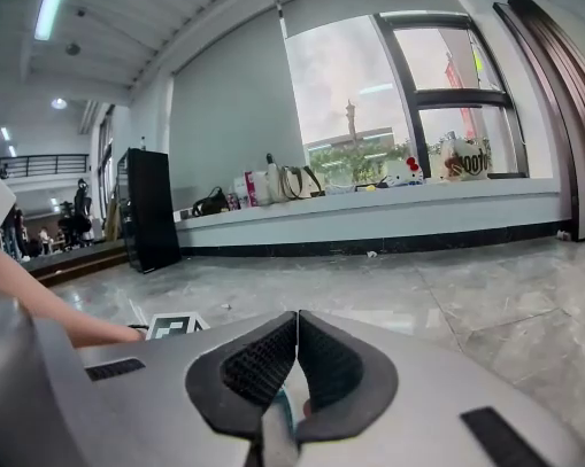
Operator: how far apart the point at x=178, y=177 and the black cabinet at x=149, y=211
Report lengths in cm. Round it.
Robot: Approx. 77 centimeters.
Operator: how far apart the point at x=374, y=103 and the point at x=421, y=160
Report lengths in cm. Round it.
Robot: Approx. 56 centimeters.
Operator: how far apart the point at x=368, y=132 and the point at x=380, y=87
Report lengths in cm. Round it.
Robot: Approx. 39 centimeters.
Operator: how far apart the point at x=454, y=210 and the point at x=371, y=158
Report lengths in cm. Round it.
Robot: Approx. 69 centimeters.
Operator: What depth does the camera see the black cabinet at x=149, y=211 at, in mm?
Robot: Approx. 1261 millimeters.
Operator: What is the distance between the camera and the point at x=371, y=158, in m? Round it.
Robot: Approx. 1.17 meters.
